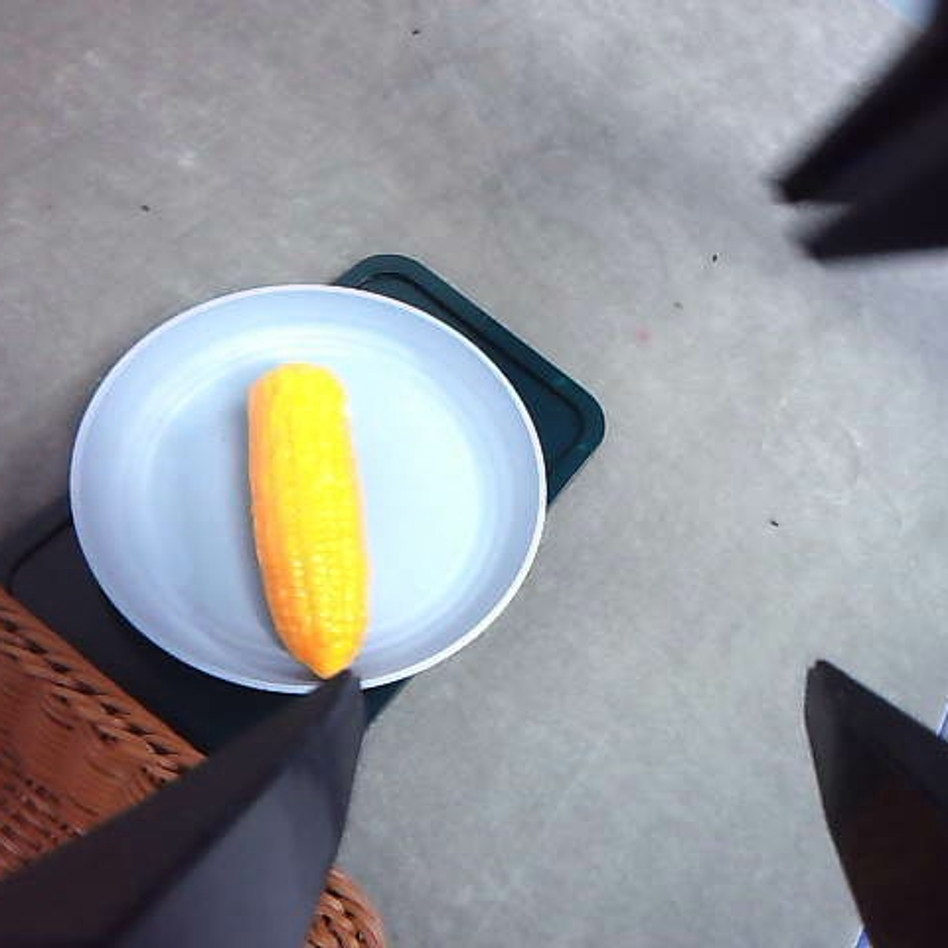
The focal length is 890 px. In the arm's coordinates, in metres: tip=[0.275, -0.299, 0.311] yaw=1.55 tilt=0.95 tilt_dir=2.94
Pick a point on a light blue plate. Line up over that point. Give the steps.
Light blue plate: at (443, 429)
Spot straight below the gripper: (420, 933)
Gap right in the picture ≈ -0.012 m (measured in the arm's xy plane; from this camera angle, the point appears right of the landing spot)
Gap up in the picture ≈ 0.230 m
Picture right, in the arm's axes = (cos(yaw), sin(yaw)) = (cos(1.55), sin(1.55)) = (0.021, 1.000)
Picture up, in the arm's axes = (-sin(yaw), cos(yaw)) = (-1.000, 0.021)
Move = gap right * picture right + gap up * picture up = -0.012 * (0.021, 1.000) + 0.230 * (-1.000, 0.021) = (-0.230, -0.007) m
New position = tip + move = (0.275, -0.299) + (-0.230, -0.007) = (0.045, -0.306) m
Length of the move = sqrt((-0.230)^2 + (-0.007)^2) = 0.230 m
Lined up to begin with (within 0.02 m)? 0.230 >= 0.02, so no
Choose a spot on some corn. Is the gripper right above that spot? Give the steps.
Corn: at (303, 473)
Spot straight below the gripper: (420, 933)
Gap right in the picture ≈ -0.072 m
Gap up in the picture ≈ 0.174 m
Picture right, in the arm's axes = (cos(yaw), sin(yaw)) = (cos(1.55), sin(1.55)) = (0.021, 1.000)
Picture up, in the arm's axes = (-sin(yaw), cos(yaw)) = (-1.000, 0.021)
Move = gap right * picture right + gap up * picture up = -0.072 * (0.021, 1.000) + 0.174 * (-1.000, 0.021) = (-0.176, -0.068) m
New position = tip + move = (0.275, -0.299) + (-0.176, -0.068) = (0.099, -0.367) m
Length of the move = sqrt((-0.176)^2 + (-0.068)^2) = 0.189 m
Lined up (within 0.02 m)? 0.189 >= 0.02, so no
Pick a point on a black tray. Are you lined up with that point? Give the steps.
Black tray: at (40, 563)
Spot straight below the gripper: (420, 933)
Gap right in the picture ≈ -0.173 m
Gap up in the picture ≈ 0.134 m
Picture right, in the arm's axes = (cos(yaw), sin(yaw)) = (cos(1.55), sin(1.55)) = (0.021, 1.000)
Picture up, in the arm's axes = (-sin(yaw), cos(yaw)) = (-1.000, 0.021)
Move = gap right * picture right + gap up * picture up = -0.173 * (0.021, 1.000) + 0.134 * (-1.000, 0.021) = (-0.138, -0.170) m
New position = tip + move = (0.275, -0.299) + (-0.138, -0.170) = (0.137, -0.469) m
Length of the move = sqrt((-0.138)^2 + (-0.170)^2) = 0.219 m
Lined up (within 0.02 m)? 0.219 >= 0.02, so no
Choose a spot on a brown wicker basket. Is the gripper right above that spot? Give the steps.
Brown wicker basket: at (48, 749)
Spot straight below the gripper: (420, 933)
Gap right in the picture ≈ -0.140 m
Gap up in the picture ≈ 0.051 m
Picture right, in the arm's axes = (cos(yaw), sin(yaw)) = (cos(1.55), sin(1.55)) = (0.021, 1.000)
Picture up, in the arm's axes = (-sin(yaw), cos(yaw)) = (-1.000, 0.021)
Move = gap right * picture right + gap up * picture up = -0.140 * (0.021, 1.000) + 0.051 * (-1.000, 0.021) = (-0.054, -0.139) m
New position = tip + move = (0.275, -0.299) + (-0.054, -0.139) = (0.221, -0.438) m
Length of the move = sqrt((-0.054)^2 + (-0.139)^2) = 0.149 m
Lined up (within 0.02 m)? 0.149 >= 0.02, so no
